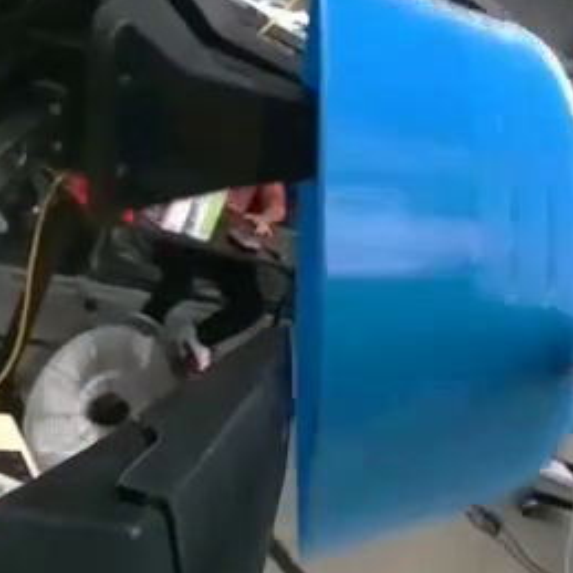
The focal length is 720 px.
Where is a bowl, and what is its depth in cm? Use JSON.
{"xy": [428, 253], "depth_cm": 10.0}
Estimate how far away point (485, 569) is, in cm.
273.1
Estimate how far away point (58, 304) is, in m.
3.23
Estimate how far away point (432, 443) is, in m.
0.11
